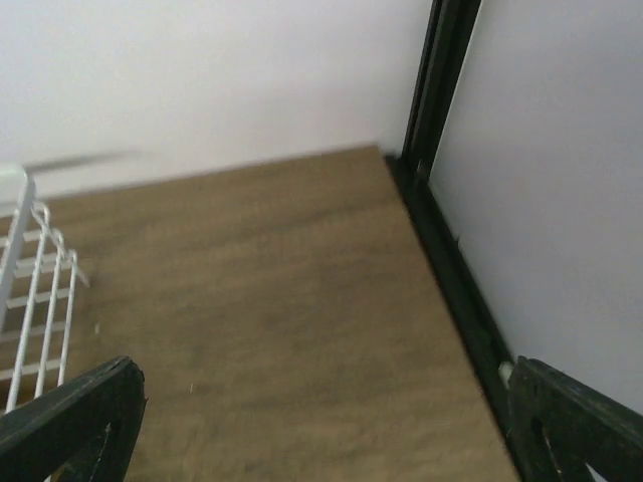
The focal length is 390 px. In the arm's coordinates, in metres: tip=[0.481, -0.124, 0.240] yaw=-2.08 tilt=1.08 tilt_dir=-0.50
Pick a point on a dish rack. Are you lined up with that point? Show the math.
Dish rack: at (38, 268)
Spot straight below the gripper: (330, 480)
Error right in the picture ≈ -0.228 m
Error up in the picture ≈ 0.133 m
Picture right, in the arm's axes = (cos(yaw), sin(yaw)) = (cos(-2.08), sin(-2.08)) = (-0.487, -0.873)
Picture up, in the arm's axes = (-sin(yaw), cos(yaw)) = (0.873, -0.487)
Move = error right × picture right + error up × picture up = -0.228 × (-0.487, -0.873) + 0.133 × (0.873, -0.487) = (0.227, 0.134) m
Target = tip + move = (0.481, -0.124) + (0.227, 0.134) = (0.708, 0.010) m
Length of the move = √(0.227² + 0.134²) = 0.264 m
Lined up (within 0.02 m)? 0.264 ≥ 0.02, so no
